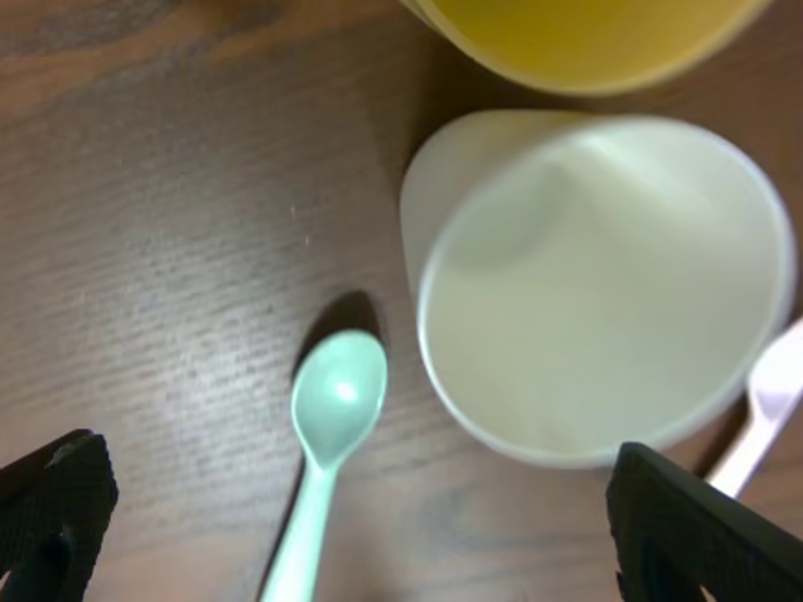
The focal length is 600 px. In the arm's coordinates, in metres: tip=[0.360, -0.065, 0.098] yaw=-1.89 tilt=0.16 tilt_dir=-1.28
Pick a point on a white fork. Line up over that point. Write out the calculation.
White fork: at (791, 382)
Going straight down, the gripper lands at: (310, 263)
Offset right in the picture ≈ 0.183 m
Offset up in the picture ≈ -0.052 m
Picture right, in the arm's axes = (cos(yaw), sin(yaw)) = (cos(-1.89), sin(-1.89)) = (-0.314, -0.949)
Picture up, in the arm's axes = (-sin(yaw), cos(yaw)) = (0.949, -0.314)
Move = offset right · picture right + offset up · picture up = 0.183 · (-0.314, -0.949) + (-0.052) · (0.949, -0.314) = (-0.107, -0.157) m
Target = tip + move = (0.360, -0.065) + (-0.107, -0.157) = (0.253, -0.222) m
Distance to move = √((-0.107)² + (-0.157)²) = 0.190 m
Lined up already (within 0.02 m)? 0.190 ≥ 0.02, so no
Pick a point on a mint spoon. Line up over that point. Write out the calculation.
Mint spoon: at (336, 402)
Going straight down, the gripper lands at: (310, 263)
Offset right in the picture ≈ 0.008 m
Offset up in the picture ≈ -0.049 m
Picture right, in the arm's axes = (cos(yaw), sin(yaw)) = (cos(-1.89), sin(-1.89)) = (-0.314, -0.949)
Picture up, in the arm's axes = (-sin(yaw), cos(yaw)) = (0.949, -0.314)
Move = offset right · picture right + offset up · picture up = 0.008 · (-0.314, -0.949) + (-0.049) · (0.949, -0.314) = (-0.049, 0.008) m
Target = tip + move = (0.360, -0.065) + (-0.049, 0.008) = (0.311, -0.057) m
Distance to move = √((-0.049)² + 0.008²) = 0.050 m
Lined up already (within 0.02 m)? 0.050 ≥ 0.02, so no
